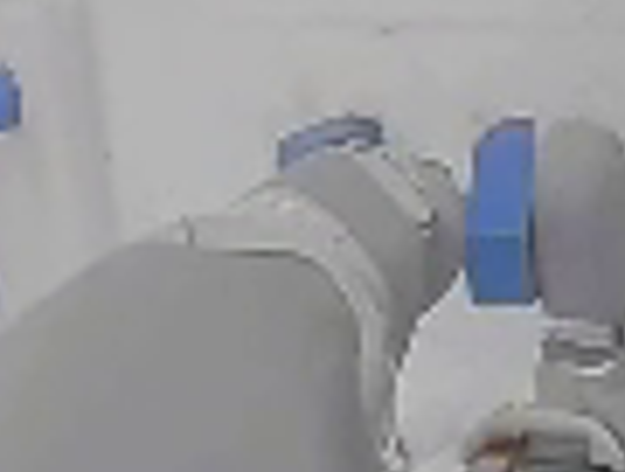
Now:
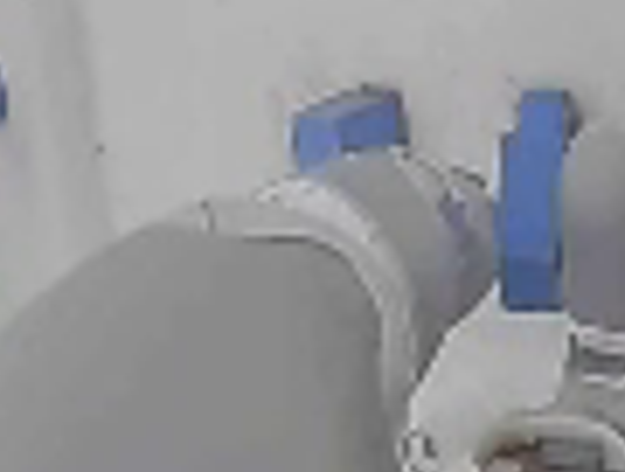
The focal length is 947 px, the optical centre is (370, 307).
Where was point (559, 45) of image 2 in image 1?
[520, 86]
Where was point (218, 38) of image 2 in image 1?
[219, 65]
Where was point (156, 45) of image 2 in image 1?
[163, 66]
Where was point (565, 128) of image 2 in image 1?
[522, 164]
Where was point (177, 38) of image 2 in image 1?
[182, 61]
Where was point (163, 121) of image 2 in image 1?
[168, 137]
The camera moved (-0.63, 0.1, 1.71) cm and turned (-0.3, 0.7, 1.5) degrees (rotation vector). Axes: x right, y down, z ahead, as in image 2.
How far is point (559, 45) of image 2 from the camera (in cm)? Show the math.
Same point in image 1: (520, 86)
Lens distortion: too large to triangulate
Estimated depth ≈ 14.3 cm
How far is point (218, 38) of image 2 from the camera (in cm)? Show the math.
Same point in image 1: (219, 65)
Lens distortion: too large to triangulate
Estimated depth ≈ 19.7 cm
